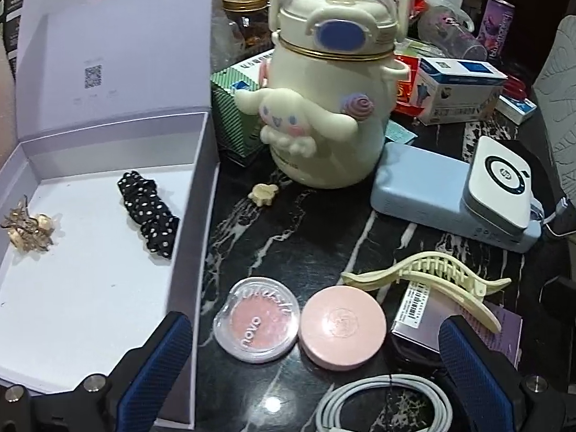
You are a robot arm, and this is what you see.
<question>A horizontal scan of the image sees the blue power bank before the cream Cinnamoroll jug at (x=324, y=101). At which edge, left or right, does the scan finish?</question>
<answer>Left</answer>
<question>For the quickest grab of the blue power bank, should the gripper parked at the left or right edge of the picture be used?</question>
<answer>Right</answer>
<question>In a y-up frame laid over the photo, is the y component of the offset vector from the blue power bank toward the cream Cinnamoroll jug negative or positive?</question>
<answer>Positive</answer>
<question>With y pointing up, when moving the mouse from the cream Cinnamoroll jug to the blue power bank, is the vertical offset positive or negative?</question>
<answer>Negative</answer>
